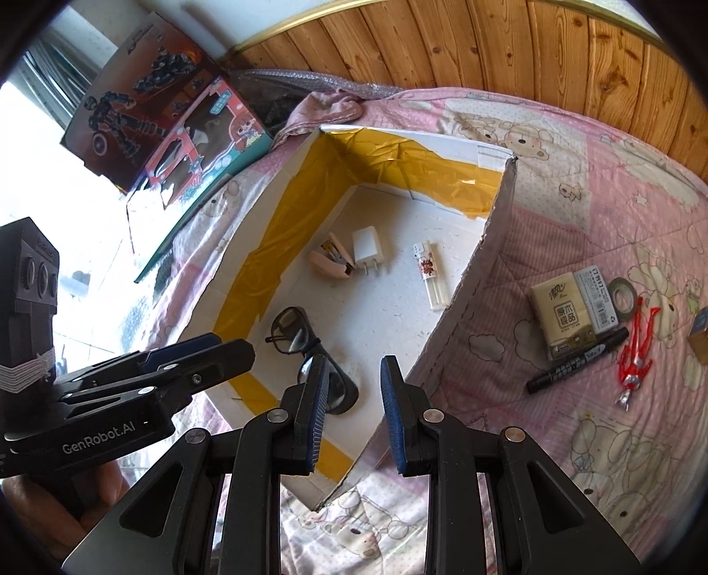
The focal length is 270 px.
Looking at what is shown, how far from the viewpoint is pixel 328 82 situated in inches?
17.74

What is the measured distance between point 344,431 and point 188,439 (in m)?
0.23

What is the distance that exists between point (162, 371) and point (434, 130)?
45.2cm

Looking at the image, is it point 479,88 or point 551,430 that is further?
point 479,88

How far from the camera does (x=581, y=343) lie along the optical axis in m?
0.18

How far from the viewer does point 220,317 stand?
291 mm

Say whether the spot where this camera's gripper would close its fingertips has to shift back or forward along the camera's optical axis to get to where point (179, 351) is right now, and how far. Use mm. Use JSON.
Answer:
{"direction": "forward", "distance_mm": 19}

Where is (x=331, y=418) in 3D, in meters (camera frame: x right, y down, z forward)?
(-0.021, 0.139, 0.279)

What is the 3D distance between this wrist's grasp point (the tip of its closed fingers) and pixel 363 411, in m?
0.17

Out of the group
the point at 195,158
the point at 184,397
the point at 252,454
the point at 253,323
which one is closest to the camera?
the point at 252,454

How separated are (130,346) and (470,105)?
895 millimetres

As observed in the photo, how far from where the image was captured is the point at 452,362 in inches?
9.88

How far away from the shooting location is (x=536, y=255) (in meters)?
0.25

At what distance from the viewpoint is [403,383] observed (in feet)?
0.33

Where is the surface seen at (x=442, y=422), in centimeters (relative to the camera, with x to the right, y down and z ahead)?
(2.9, 4.0, 7.5)

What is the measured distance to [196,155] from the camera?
19.11 inches

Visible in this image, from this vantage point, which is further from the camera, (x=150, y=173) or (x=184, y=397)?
(x=150, y=173)

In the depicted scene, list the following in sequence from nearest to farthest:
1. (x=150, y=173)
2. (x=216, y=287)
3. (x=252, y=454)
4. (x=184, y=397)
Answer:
(x=252, y=454) → (x=184, y=397) → (x=216, y=287) → (x=150, y=173)

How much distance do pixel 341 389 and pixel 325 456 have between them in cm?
7.6

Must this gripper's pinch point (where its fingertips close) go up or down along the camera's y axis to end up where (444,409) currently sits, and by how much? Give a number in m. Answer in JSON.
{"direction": "down", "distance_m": 0.078}

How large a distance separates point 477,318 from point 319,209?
0.776 ft

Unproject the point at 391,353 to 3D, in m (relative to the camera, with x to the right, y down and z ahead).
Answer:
(0.043, 0.064, 0.280)

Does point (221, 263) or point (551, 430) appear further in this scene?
point (221, 263)

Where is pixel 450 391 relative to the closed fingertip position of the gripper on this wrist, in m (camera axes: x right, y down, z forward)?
(0.097, 0.060, 0.113)

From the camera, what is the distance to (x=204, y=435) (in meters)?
0.07

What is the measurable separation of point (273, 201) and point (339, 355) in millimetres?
191

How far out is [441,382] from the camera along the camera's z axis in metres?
0.25
